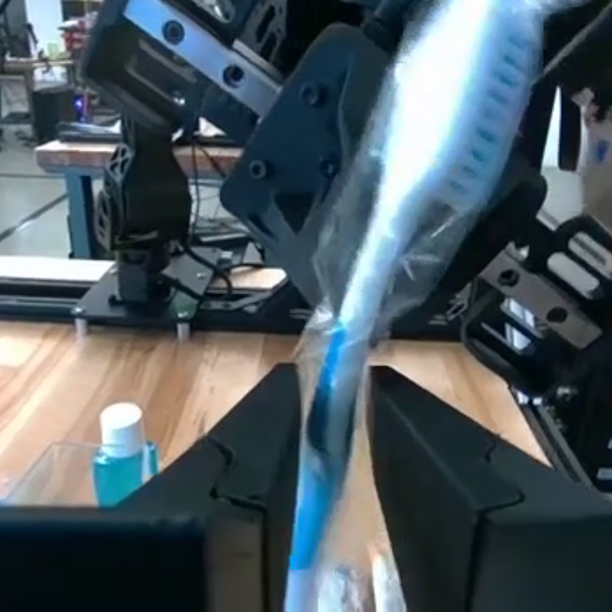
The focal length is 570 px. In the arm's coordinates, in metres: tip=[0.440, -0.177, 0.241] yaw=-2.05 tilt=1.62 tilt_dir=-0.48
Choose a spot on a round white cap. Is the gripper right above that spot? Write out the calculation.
Round white cap: at (122, 417)
Going straight down, the gripper lands at: (332, 399)
Gap right in the picture ≈ -0.086 m
Gap up in the picture ≈ 0.178 m (measured in the arm's xy plane; from this camera angle, the point appears below the landing spot)
Picture right, in the arm's axes = (cos(yaw), sin(yaw)) = (cos(-2.05), sin(-2.05)) = (-0.461, -0.887)
Picture up, in the arm's axes = (-sin(yaw), cos(yaw)) = (0.887, -0.461)
Move = gap right · picture right + gap up · picture up = -0.086 · (-0.461, -0.887) + 0.178 · (0.887, -0.461) = (0.198, -0.006) m
New position = tip + move = (0.440, -0.177) + (0.198, -0.006) = (0.638, -0.183) m
Distance to move = √(0.198² + (-0.006)²) = 0.198 m
Lined up (within 0.02 m)? 0.198 ≥ 0.02, so no
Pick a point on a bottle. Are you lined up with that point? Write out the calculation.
Bottle: at (125, 461)
Going straight down, the gripper lands at: (332, 399)
Gap right in the picture ≈ -0.082 m
Gap up in the picture ≈ 0.170 m (measured in the arm's xy plane; from this camera angle, the point appears below the landing spot)
Picture right, in the arm's axes = (cos(yaw), sin(yaw)) = (cos(-2.05), sin(-2.05)) = (-0.461, -0.887)
Picture up, in the arm's axes = (-sin(yaw), cos(yaw)) = (0.887, -0.461)
Move = gap right · picture right + gap up · picture up = -0.082 · (-0.461, -0.887) + 0.170 · (0.887, -0.461) = (0.189, -0.006) m
New position = tip + move = (0.440, -0.177) + (0.189, -0.006) = (0.629, -0.183) m
Distance to move = √(0.189² + (-0.006)²) = 0.189 m
Lined up (within 0.02 m)? 0.189 ≥ 0.02, so no
